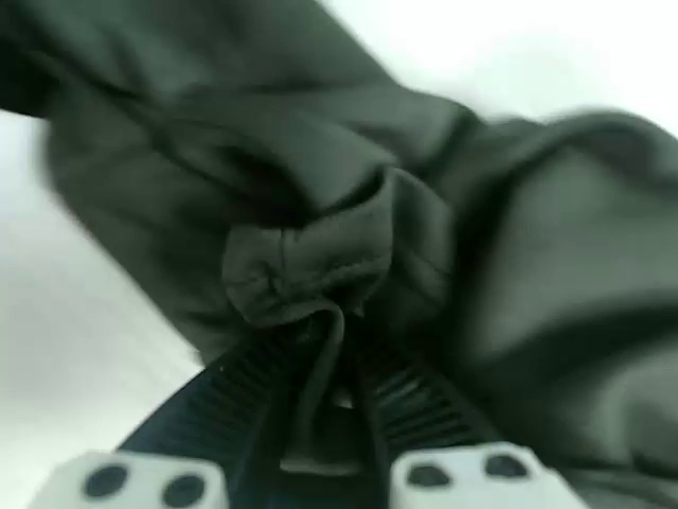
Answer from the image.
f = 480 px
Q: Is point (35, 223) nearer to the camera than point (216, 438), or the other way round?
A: point (216, 438)
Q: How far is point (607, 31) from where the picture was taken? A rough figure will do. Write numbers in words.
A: thirteen centimetres
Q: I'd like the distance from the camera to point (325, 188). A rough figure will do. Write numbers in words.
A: twelve centimetres
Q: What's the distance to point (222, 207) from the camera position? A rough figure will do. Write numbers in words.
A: thirteen centimetres
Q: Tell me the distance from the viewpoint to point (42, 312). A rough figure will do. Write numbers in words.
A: thirteen centimetres
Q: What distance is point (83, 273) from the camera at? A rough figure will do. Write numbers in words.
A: thirteen centimetres
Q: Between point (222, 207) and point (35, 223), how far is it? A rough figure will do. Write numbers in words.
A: five centimetres
